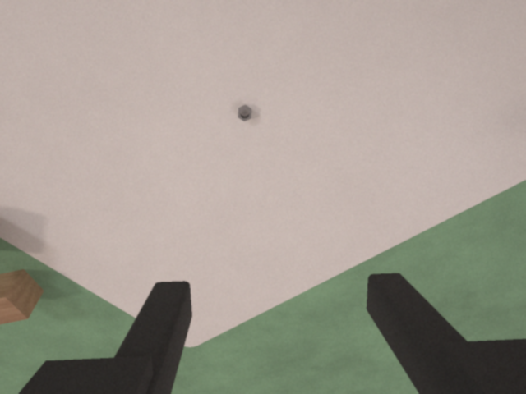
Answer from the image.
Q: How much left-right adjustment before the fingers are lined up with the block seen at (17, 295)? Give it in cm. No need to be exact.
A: left 22 centimeters
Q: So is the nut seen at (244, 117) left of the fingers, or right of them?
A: left
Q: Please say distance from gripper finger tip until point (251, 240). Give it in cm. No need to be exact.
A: 21 centimeters
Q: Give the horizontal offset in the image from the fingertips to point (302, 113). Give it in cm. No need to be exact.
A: right 3 centimeters
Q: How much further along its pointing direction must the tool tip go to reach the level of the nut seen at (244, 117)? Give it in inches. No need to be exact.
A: 6 inches
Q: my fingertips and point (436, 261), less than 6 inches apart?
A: no
